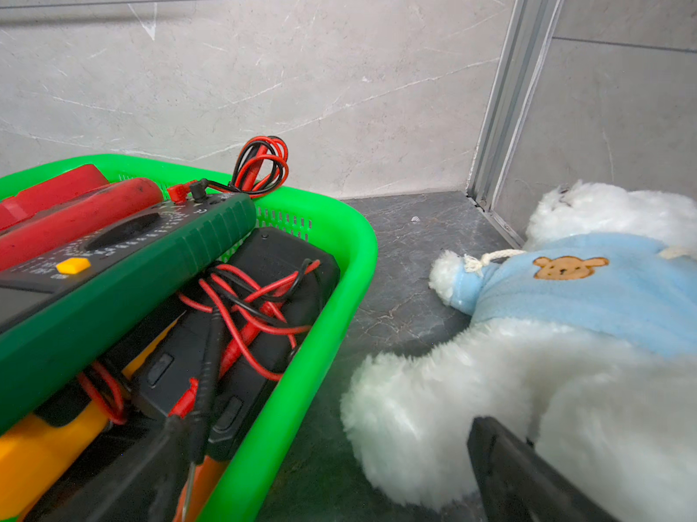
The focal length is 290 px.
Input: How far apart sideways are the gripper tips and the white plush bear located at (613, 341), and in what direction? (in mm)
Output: From here, 143 mm right.
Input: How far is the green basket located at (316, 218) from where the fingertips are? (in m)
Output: It measures 0.166 m.
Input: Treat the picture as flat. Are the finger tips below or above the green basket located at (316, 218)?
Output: The finger tips appear below the green basket located at (316, 218) in the picture.
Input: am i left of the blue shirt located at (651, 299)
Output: yes
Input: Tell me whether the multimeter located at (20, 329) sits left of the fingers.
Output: yes
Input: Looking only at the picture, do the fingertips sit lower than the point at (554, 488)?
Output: No.
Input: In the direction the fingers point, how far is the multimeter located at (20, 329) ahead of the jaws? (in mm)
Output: I'd say 14 mm.
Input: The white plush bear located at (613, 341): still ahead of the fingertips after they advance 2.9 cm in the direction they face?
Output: yes
